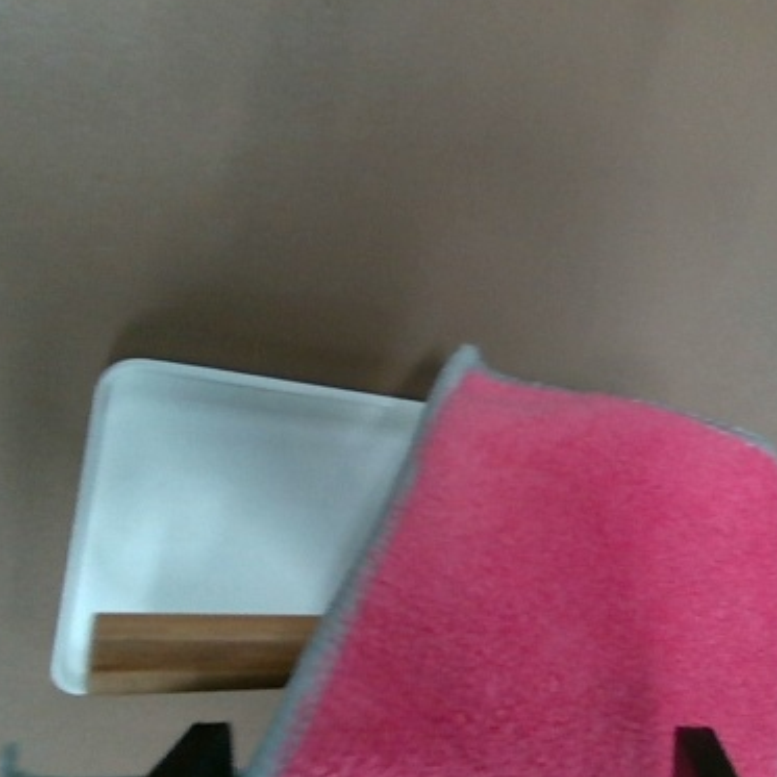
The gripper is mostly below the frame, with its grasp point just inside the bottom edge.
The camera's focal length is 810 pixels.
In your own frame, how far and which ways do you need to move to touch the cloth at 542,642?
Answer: right: 1.8 centimeters; up: 1.9 centimeters; forward: 0.8 centimeters
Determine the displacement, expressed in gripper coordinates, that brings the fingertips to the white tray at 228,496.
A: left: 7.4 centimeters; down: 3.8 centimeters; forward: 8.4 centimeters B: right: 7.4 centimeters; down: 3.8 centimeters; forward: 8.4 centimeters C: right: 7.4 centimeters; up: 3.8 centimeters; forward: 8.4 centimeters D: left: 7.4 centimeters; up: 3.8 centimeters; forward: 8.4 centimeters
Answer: D
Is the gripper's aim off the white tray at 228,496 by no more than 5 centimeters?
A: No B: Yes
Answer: A
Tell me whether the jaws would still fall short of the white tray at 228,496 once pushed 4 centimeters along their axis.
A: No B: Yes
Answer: B
